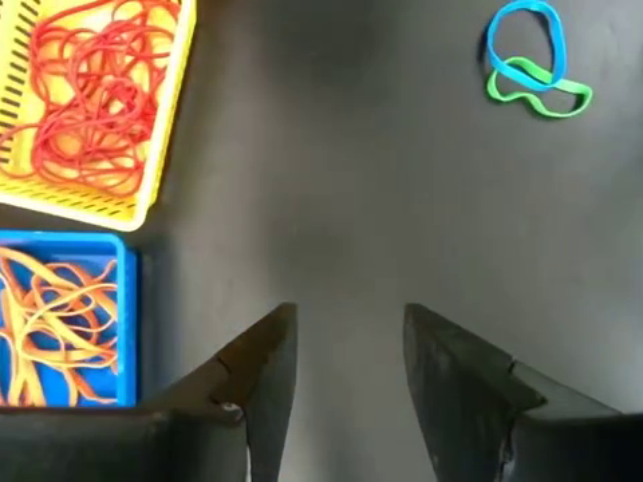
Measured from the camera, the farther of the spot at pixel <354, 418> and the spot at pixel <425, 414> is the spot at pixel <354, 418>.
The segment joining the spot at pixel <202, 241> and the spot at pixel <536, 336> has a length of 24.4 centimeters.
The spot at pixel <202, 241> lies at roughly 28.6 centimeters from the camera.
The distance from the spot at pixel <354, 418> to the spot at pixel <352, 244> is 12.2 centimeters.
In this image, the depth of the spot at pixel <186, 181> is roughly 28.3 centimeters.
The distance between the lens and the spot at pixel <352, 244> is 29.5 centimeters.
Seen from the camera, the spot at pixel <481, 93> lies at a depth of 29.7 centimeters.
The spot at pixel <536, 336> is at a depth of 31.1 centimeters.
